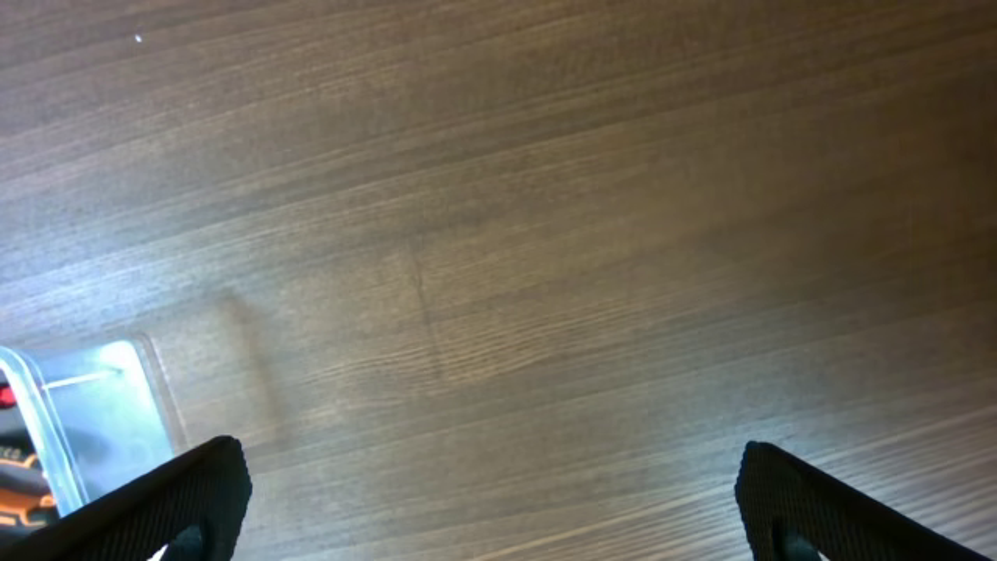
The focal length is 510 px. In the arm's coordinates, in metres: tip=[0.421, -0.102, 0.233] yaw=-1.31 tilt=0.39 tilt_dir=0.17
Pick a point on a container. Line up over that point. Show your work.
Container: pixel (88, 404)
Where the gripper would land: (481, 314)
Error right in the picture ~ -0.267 m
Error up in the picture ~ -0.063 m
Picture right, in the arm's axes = (cos(yaw), sin(yaw)) = (cos(-1.31), sin(-1.31)) = (0.258, -0.966)
Picture up, in the arm's axes = (-sin(yaw), cos(yaw)) = (0.966, 0.258)
Move = error right * picture right + error up * picture up = -0.267 * (0.258, -0.966) + (-0.063) * (0.966, 0.258) = (-0.130, 0.242) m
Goal = tip + move = (0.421, -0.102) + (-0.130, 0.242) = (0.291, 0.140) m
Distance to move = sqrt((-0.130)**2 + 0.242**2) = 0.275 m
Lined up already (within 0.02 m)? 0.275 >= 0.02, so no
